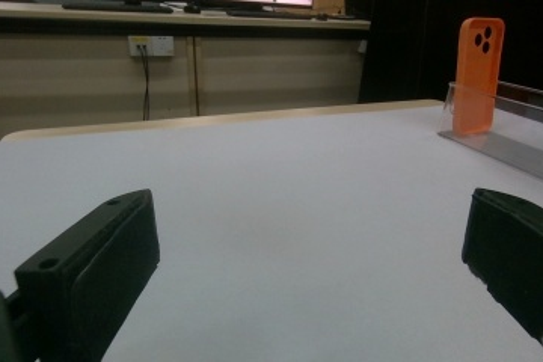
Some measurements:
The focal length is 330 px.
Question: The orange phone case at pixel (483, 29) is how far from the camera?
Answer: 44.0 centimetres.

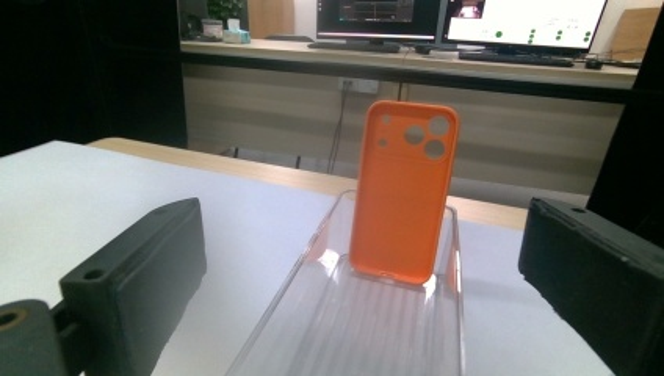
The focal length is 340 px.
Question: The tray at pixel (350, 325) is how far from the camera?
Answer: 26.0 centimetres.

